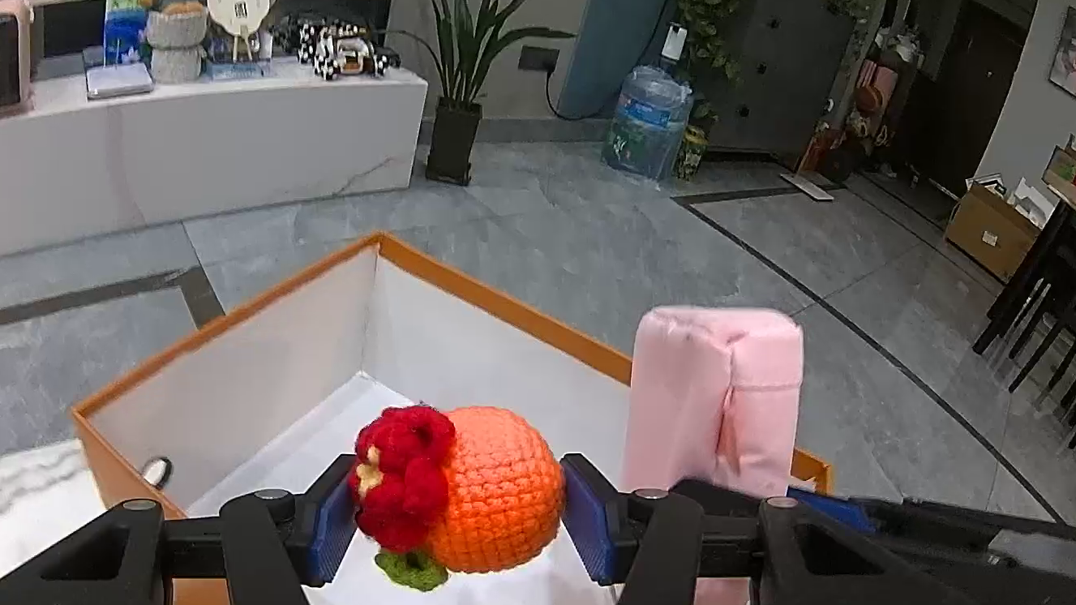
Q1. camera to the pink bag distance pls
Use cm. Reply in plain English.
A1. The camera is 16.3 centimetres from the pink bag.

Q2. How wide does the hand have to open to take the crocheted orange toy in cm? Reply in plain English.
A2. Maybe 4.3 centimetres.

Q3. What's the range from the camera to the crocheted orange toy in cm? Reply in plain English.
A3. About 12.1 centimetres.

